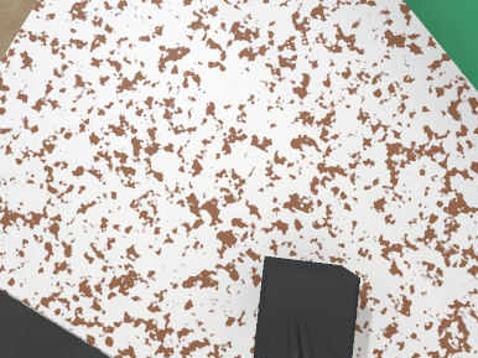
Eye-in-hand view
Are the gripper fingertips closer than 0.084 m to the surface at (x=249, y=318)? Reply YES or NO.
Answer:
YES
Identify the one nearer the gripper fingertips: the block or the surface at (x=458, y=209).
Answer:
block
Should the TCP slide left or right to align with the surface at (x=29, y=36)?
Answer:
left
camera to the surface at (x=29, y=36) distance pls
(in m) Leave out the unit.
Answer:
0.155
